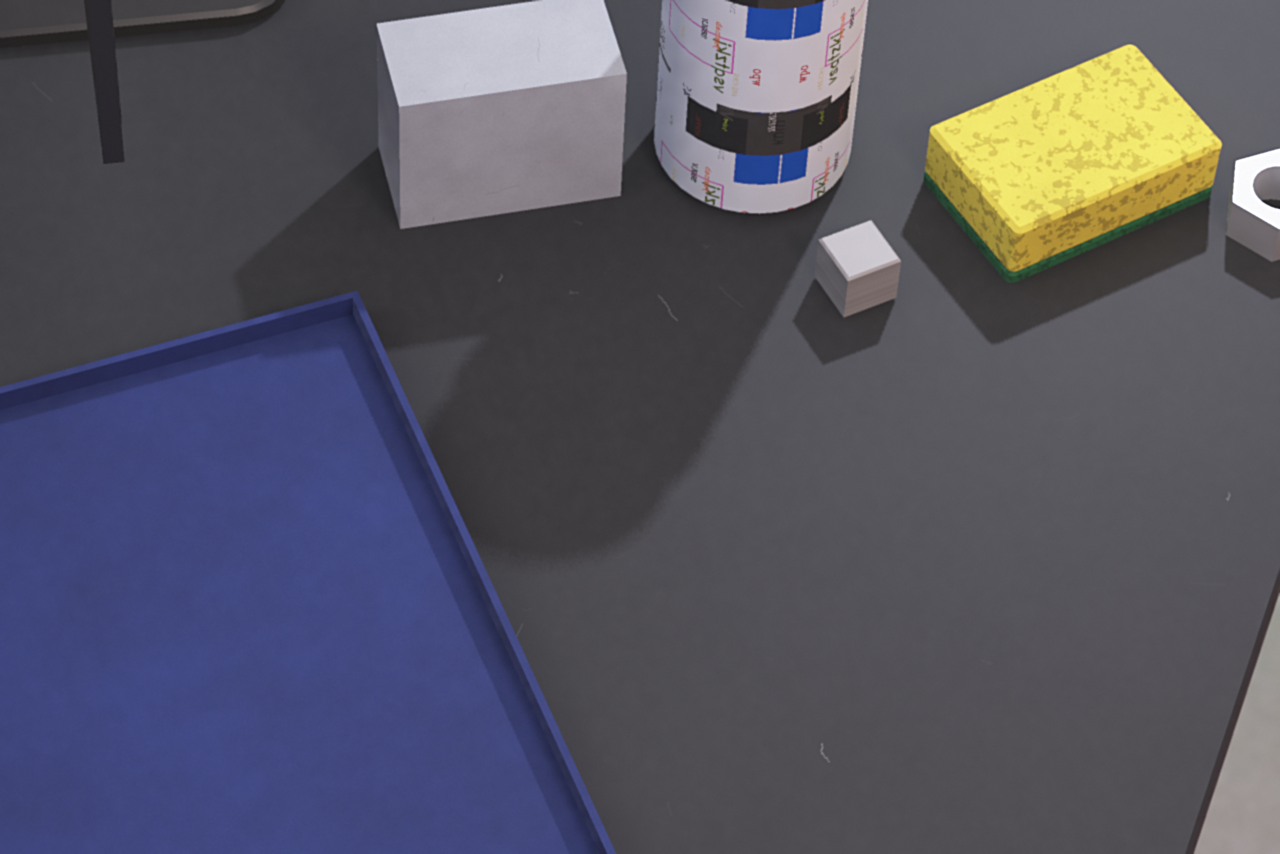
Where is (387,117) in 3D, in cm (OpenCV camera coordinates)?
(-10.0, -12.3, 164.6)

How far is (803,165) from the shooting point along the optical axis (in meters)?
1.65

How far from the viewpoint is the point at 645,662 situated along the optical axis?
153.2 centimetres

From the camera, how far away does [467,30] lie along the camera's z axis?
1632 millimetres

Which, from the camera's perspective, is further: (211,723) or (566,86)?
(566,86)

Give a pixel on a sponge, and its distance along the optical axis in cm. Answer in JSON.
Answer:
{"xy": [1071, 163], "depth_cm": 165.3}

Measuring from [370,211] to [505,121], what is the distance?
0.08 metres

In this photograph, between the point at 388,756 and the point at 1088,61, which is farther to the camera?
the point at 1088,61

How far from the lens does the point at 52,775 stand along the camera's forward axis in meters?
1.49

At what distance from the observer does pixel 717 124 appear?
163.1 cm

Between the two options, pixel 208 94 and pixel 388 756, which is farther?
pixel 208 94

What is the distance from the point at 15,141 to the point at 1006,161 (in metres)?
0.40

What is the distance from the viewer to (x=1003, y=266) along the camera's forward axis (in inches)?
65.08

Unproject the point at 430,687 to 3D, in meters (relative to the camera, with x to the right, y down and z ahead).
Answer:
(-0.077, 0.095, 1.517)

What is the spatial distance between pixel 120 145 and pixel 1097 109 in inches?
15.72

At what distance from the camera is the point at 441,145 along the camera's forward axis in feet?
5.34

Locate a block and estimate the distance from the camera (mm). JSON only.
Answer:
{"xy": [500, 110], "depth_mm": 1621}

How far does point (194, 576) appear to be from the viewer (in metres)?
1.54

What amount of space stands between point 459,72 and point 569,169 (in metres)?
0.07
